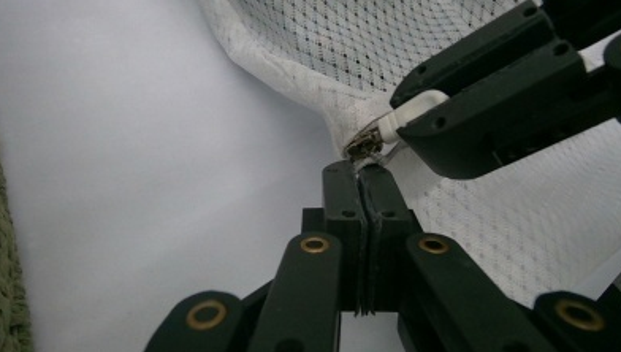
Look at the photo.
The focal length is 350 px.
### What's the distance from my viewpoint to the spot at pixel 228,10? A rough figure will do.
It's about 20 centimeters away.

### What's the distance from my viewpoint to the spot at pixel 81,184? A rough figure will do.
It's about 15 centimeters away.

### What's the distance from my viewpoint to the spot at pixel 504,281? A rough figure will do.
It's about 14 centimeters away.

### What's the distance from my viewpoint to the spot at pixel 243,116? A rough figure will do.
It's about 18 centimeters away.

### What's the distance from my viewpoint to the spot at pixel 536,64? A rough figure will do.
It's about 7 centimeters away.

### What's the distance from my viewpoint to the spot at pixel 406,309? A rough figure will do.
It's about 7 centimeters away.

